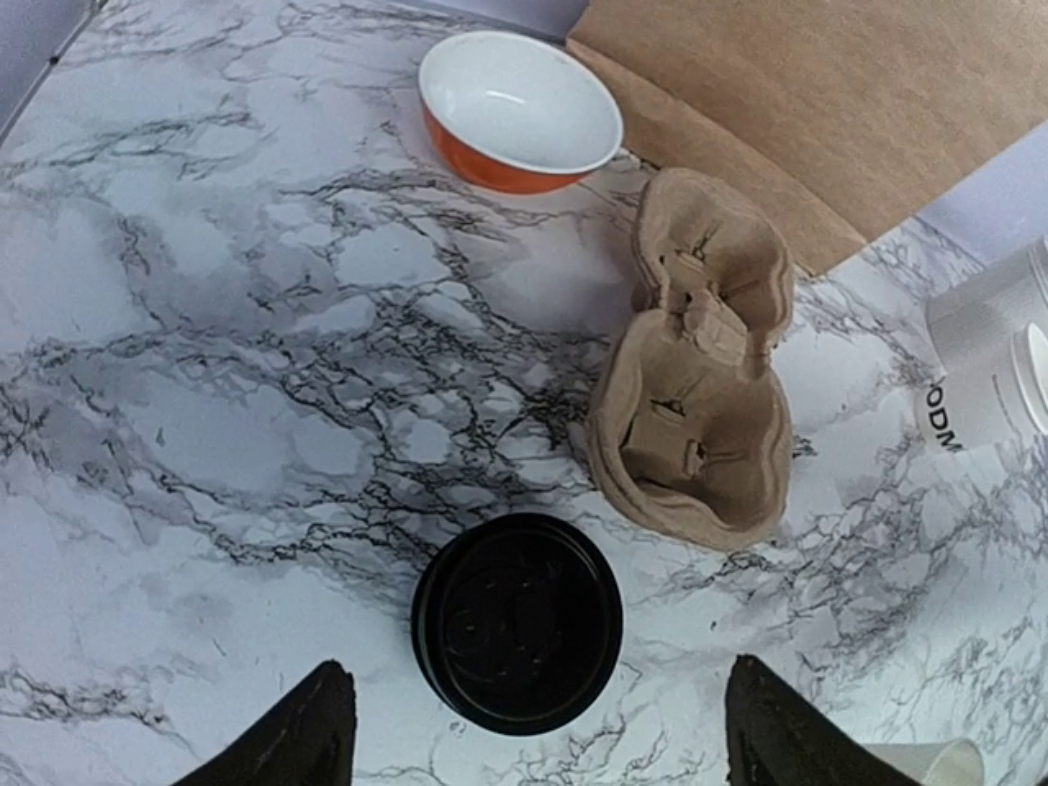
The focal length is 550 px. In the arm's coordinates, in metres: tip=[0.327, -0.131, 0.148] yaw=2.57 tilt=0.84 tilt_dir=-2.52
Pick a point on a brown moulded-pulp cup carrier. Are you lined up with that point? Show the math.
Brown moulded-pulp cup carrier: at (690, 433)
Going straight down, the gripper lands at: (432, 642)
Gap right in the picture: about 0.140 m
Gap up in the picture: about 0.098 m
Picture right, in the arm's axes = (cos(yaw), sin(yaw)) = (cos(2.57), sin(2.57)) = (-0.841, 0.541)
Picture up, in the arm's axes = (-sin(yaw), cos(yaw)) = (-0.541, -0.841)
Move = gap right * picture right + gap up * picture up = 0.140 * (-0.841, 0.541) + 0.098 * (-0.541, -0.841) = (-0.171, -0.007) m
Target = tip + move = (0.327, -0.131) + (-0.171, -0.007) = (0.156, -0.138) m
Distance to move = sqrt((-0.171)^2 + (-0.007)^2) = 0.171 m
Lined up (within 0.02 m)? 0.171 >= 0.02, so no
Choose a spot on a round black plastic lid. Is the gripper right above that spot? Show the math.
Round black plastic lid: at (518, 606)
Going straight down, the gripper lands at: (432, 642)
Gap right in the picture: about 0.040 m
Gap up in the picture: about 0.013 m
Picture right, in the arm's axes = (cos(yaw), sin(yaw)) = (cos(2.57), sin(2.57)) = (-0.841, 0.541)
Picture up, in the arm's axes = (-sin(yaw), cos(yaw)) = (-0.541, -0.841)
Move = gap right * picture right + gap up * picture up = 0.040 * (-0.841, 0.541) + 0.013 * (-0.541, -0.841) = (-0.041, 0.011) m
Target = tip + move = (0.327, -0.131) + (-0.041, 0.011) = (0.286, -0.120) m
Distance to move = sqrt((-0.041)^2 + 0.011^2) = 0.042 m
Lined up (within 0.02 m)? 0.042 >= 0.02, so no
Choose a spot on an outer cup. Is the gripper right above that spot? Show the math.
Outer cup: at (988, 402)
Going straight down, the gripper lands at: (432, 642)
Gap right in the picture: about 0.405 m
Gap up in the picture: about 0.126 m
Picture right, in the arm's axes = (cos(yaw), sin(yaw)) = (cos(2.57), sin(2.57)) = (-0.841, 0.541)
Picture up, in the arm's axes = (-sin(yaw), cos(yaw)) = (-0.541, -0.841)
Move = gap right * picture right + gap up * picture up = 0.405 * (-0.841, 0.541) + 0.126 * (-0.541, -0.841) = (-0.409, 0.113) m
Target = tip + move = (0.327, -0.131) + (-0.409, 0.113) = (-0.082, -0.018) m
Distance to move = sqrt((-0.409)^2 + 0.113^2) = 0.424 m
Lined up (within 0.02 m)? 0.424 >= 0.02, so no
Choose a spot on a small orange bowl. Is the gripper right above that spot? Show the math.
Small orange bowl: at (521, 118)
Going straight down, the gripper lands at: (432, 642)
Gap right in the picture: about 0.042 m
Gap up in the picture: about 0.285 m
Picture right, in the arm's axes = (cos(yaw), sin(yaw)) = (cos(2.57), sin(2.57)) = (-0.841, 0.541)
Picture up, in the arm's axes = (-sin(yaw), cos(yaw)) = (-0.541, -0.841)
Move = gap right * picture right + gap up * picture up = 0.042 * (-0.841, 0.541) + 0.285 * (-0.541, -0.841) = (-0.190, -0.217) m
Target = tip + move = (0.327, -0.131) + (-0.190, -0.217) = (0.137, -0.348) m
Distance to move = sqrt((-0.190)^2 + (-0.217)^2) = 0.288 m
Lined up (within 0.02 m)? 0.288 >= 0.02, so no
